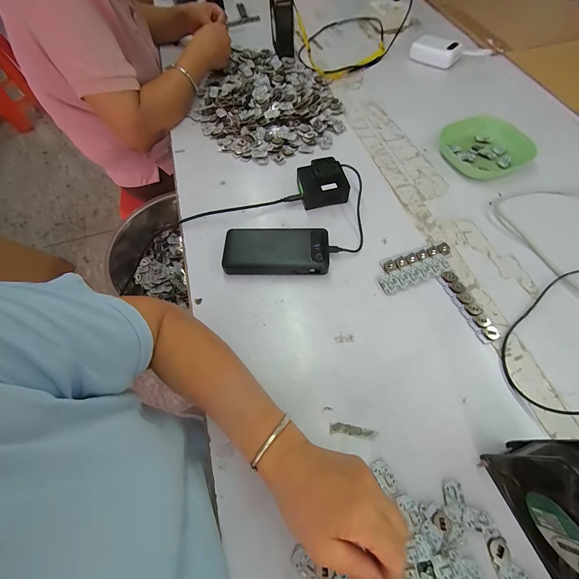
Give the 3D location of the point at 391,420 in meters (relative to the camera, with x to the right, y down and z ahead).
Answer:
(0.118, 0.152, 0.331)

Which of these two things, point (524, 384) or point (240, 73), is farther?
point (240, 73)

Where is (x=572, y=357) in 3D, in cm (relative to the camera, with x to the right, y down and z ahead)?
(35.1, 8.4, 35.5)

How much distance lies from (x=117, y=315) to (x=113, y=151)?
64.6cm

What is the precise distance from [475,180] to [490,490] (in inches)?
18.43

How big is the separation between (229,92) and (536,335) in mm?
718

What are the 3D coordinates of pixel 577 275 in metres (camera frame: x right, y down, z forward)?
(0.403, -0.019, 0.400)

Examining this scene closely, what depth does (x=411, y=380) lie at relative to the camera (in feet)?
1.149

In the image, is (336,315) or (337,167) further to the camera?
(337,167)

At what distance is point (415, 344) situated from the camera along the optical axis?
0.368 metres

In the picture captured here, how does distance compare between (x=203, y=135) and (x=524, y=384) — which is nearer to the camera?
(x=524, y=384)

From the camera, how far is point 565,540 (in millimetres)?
232

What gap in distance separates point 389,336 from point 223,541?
0.290 meters

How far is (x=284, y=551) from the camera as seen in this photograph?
0.281m

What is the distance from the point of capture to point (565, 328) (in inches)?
14.64

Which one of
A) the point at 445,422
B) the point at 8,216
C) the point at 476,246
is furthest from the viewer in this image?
the point at 8,216

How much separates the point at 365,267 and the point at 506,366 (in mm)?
214

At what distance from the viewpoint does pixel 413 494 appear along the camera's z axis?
11.50 inches

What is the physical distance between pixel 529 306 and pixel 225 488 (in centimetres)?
44.6

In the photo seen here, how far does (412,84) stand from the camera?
0.733 m

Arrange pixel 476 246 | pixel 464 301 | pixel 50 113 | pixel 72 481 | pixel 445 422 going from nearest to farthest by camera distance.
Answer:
pixel 72 481
pixel 445 422
pixel 464 301
pixel 476 246
pixel 50 113

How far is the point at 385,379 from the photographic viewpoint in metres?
0.352

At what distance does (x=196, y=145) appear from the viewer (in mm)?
587
